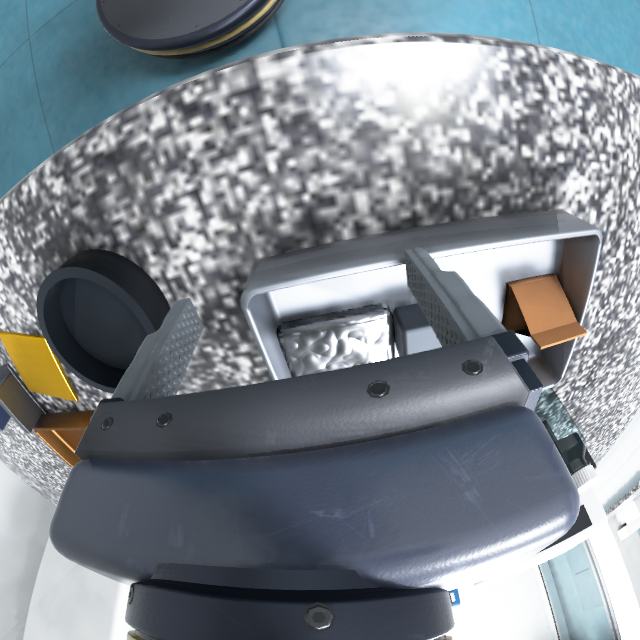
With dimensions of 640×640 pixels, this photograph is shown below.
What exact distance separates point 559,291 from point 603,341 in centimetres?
16.7

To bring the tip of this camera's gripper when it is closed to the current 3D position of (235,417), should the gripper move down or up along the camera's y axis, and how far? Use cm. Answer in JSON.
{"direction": "down", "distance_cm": 3.6}

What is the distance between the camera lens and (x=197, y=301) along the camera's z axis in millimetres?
212

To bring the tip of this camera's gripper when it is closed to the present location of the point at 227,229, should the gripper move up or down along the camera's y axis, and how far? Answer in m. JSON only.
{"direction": "up", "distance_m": 0.042}

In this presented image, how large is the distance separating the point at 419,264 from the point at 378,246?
0.044 meters

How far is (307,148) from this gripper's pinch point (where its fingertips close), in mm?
83

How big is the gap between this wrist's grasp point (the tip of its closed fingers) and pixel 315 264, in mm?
20

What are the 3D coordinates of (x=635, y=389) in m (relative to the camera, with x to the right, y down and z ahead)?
(0.550, 0.121, 0.334)

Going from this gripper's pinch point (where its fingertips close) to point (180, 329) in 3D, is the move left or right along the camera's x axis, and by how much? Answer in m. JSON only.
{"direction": "left", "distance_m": 0.055}

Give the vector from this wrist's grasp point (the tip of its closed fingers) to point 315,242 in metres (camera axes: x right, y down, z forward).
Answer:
(0.009, -0.034, 0.037)

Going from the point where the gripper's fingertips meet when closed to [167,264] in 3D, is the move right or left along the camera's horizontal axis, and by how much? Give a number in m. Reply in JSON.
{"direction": "left", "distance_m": 0.093}

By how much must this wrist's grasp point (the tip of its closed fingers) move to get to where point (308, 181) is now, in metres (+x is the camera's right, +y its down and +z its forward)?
(0.005, -0.066, 0.015)

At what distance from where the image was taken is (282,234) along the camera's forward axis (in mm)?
188

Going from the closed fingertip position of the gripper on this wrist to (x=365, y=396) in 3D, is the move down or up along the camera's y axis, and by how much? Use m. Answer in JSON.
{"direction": "down", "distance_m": 0.030}

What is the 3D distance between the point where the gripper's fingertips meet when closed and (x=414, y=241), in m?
0.071

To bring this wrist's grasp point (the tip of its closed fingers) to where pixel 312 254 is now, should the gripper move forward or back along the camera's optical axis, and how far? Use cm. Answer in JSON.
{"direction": "forward", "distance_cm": 2.3}

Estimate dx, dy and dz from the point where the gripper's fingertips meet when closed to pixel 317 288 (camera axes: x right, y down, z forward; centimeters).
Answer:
(1.0, -0.6, 5.0)

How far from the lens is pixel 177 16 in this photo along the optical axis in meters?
0.474

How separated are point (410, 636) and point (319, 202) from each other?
0.624 ft

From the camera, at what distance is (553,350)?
225 mm
